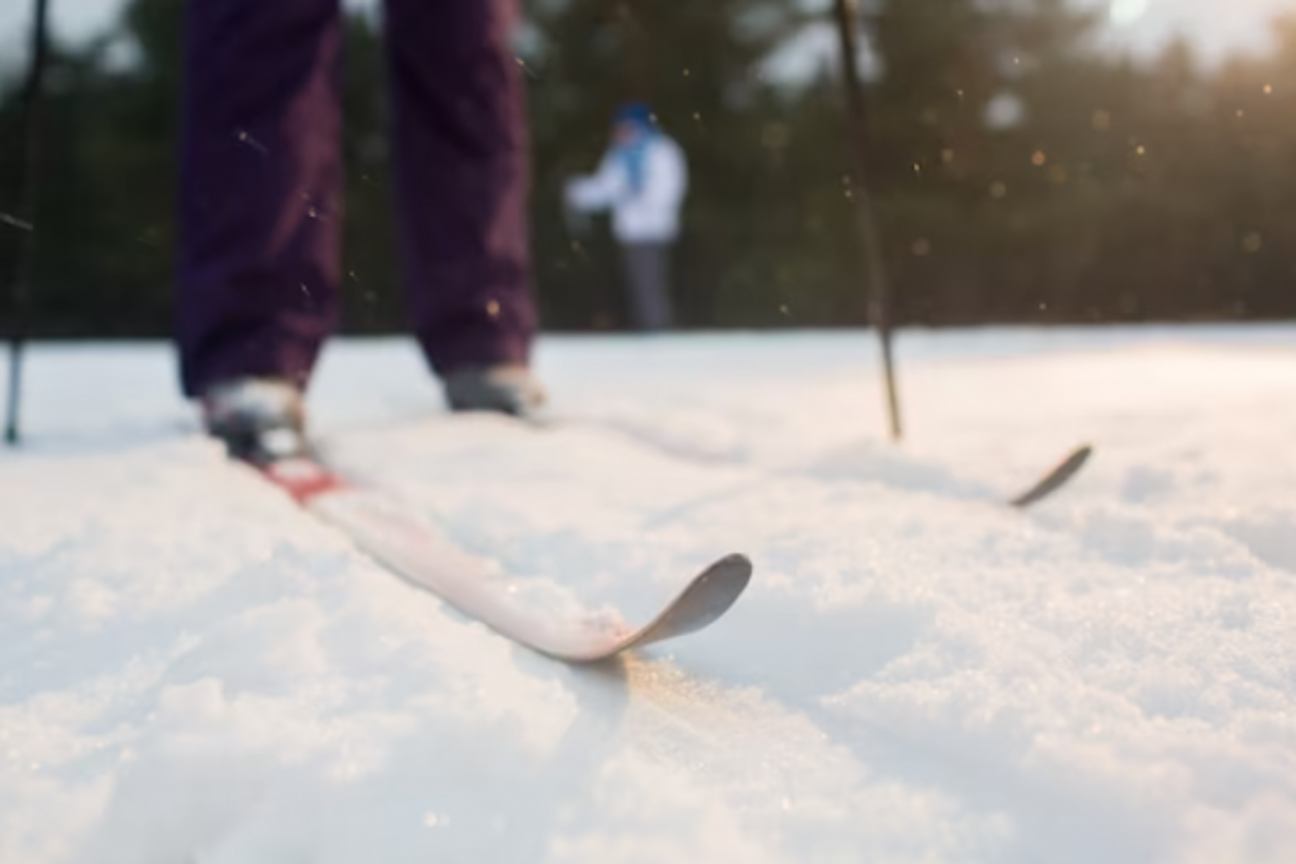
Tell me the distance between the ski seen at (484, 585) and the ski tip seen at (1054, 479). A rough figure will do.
0.8 m

